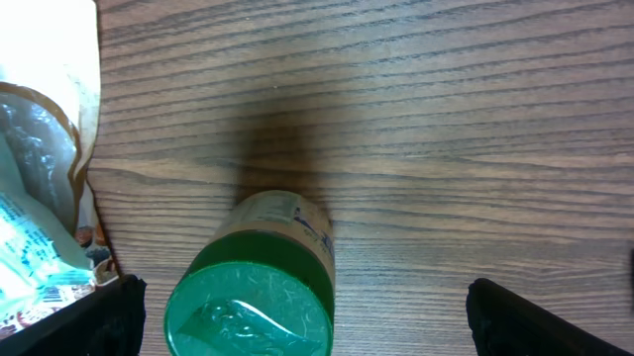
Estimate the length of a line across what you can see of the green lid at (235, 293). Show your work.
Real span ≈ 5.1 cm
Endpoints: (173, 293), (314, 293)
Span in the image = 314 − 173 = 141 px
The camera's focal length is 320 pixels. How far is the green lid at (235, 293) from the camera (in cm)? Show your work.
Distance from the camera = focal length × real span ÷ span in the image = 320 × 5.1 ÷ 141 = 11.6 cm
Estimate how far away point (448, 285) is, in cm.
20.5
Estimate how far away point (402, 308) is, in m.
0.211
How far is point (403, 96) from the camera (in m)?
0.176
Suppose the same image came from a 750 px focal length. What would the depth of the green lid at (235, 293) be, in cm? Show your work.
Distance from the camera = focal length × real span ÷ span in the image = 750 × 5.1 ÷ 141 = 27.1 cm
